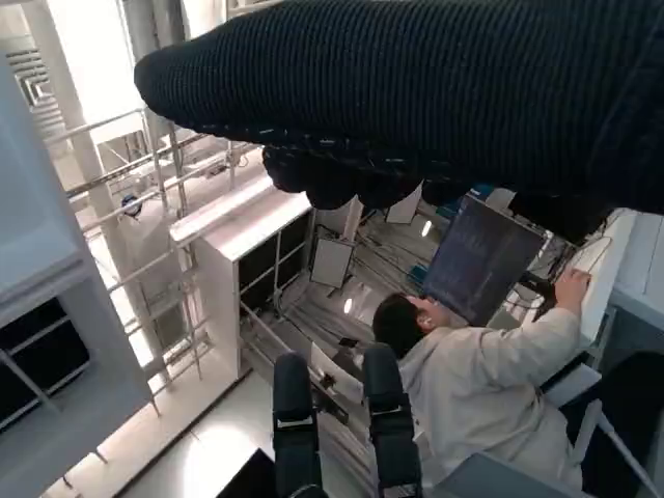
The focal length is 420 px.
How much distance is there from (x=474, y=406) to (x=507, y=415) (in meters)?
0.08

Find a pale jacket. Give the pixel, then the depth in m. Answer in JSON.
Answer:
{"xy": [488, 385], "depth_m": 0.962}

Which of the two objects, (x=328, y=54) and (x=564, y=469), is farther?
(x=564, y=469)

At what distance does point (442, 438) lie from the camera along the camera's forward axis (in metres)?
1.00

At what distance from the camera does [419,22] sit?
6.3 centimetres

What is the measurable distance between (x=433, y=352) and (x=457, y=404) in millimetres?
131

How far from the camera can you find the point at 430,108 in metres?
0.07

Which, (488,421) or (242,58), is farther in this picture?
(488,421)

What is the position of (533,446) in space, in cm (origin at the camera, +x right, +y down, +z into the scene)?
(47.4, 46.5, 96.9)

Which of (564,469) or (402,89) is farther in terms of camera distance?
(564,469)

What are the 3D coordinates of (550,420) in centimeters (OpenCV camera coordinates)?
(53.4, 42.2, 101.0)

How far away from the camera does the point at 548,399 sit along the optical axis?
1050mm

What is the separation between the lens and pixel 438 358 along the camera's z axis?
1.02 metres

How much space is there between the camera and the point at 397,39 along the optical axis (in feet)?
0.21

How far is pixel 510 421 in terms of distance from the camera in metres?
0.97

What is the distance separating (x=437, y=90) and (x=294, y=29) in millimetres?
28

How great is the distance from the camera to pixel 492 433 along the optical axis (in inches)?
38.21
